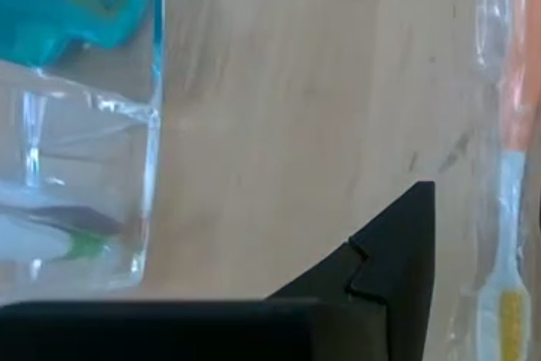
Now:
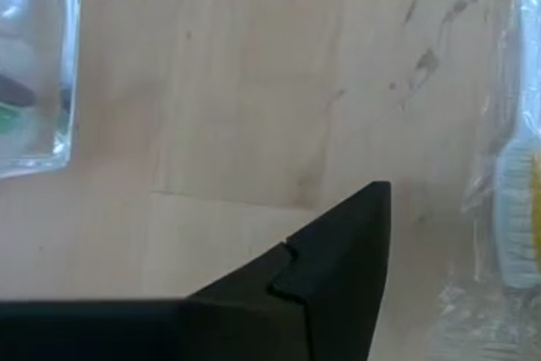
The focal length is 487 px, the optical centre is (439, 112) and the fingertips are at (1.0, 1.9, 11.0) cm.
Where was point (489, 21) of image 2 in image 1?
[475, 172]
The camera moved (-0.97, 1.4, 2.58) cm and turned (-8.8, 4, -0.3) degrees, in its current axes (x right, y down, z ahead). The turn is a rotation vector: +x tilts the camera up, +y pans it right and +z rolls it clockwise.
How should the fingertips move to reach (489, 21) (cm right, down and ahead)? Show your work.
In image 1: (475, 172)
Lens distortion: small
Corrected for the turn = (475, 172) rotated by (8.8, -4, 0.3) degrees = (441, 97)
Disparity in y = 97 − 21 = 76 px
Pixels from centre = 97 − 112 = -15 px
Depth = (focal length × move down − pixels from centre × move ahead) ÷ disparity = (487 × 1.4 − (-15) × 2.58) ÷ 76 = (681.8 − (-38.7)) ÷ 76 = 720.5 ÷ 76 = 9.5 cm
Right of the camera = (x − centre x) × depth ÷ focal length = (489 − 439) × 9.5 ÷ 487 = 1.0 cm
Down from the camera = (y − centre y) × depth ÷ focal length = (21 − 112) × 9.5 ÷ 487 = -1.8 cm
Offset = (right, down, depth) − fingertips = (1.0, -1.8, 9.5) − (1.0, 1.9, 11.0) = (0.0, -3.7, -1.5) cm
Would the fingertips close on that exact spot? no
